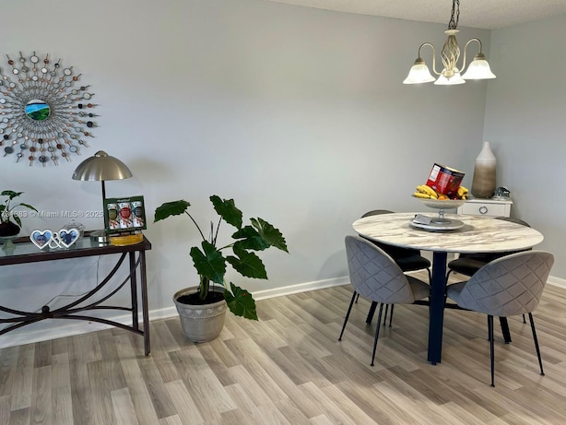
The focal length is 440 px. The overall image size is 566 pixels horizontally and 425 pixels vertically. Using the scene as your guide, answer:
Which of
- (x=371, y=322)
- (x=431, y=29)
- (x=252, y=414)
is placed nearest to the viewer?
(x=252, y=414)

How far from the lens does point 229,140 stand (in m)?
3.35

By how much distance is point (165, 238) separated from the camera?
323 centimetres

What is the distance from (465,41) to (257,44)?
215cm

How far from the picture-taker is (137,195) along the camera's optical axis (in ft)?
9.72

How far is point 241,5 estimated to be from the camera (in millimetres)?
3235

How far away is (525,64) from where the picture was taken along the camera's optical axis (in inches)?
162

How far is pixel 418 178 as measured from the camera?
4.29 meters

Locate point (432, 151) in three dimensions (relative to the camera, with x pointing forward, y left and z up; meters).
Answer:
(4.32, -1.47, 0.60)

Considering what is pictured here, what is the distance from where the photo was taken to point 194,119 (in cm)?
319

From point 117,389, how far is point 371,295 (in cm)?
151

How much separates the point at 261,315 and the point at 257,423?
4.13ft

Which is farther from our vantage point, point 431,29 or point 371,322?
point 431,29

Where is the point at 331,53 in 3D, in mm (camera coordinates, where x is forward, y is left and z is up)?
(3650, -400, 1313)

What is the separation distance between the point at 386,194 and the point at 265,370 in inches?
86.7

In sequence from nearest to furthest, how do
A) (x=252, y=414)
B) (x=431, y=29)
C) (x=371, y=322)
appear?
(x=252, y=414) → (x=371, y=322) → (x=431, y=29)

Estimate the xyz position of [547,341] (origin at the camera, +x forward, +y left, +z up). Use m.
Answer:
(2.94, -1.76, -0.86)

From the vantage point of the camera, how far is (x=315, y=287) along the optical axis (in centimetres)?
394

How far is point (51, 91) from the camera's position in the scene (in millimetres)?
2731

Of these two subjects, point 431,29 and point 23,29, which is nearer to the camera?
point 23,29

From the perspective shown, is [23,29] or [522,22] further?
[522,22]

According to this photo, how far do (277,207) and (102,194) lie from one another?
4.60 ft

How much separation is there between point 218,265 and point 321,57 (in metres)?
1.99
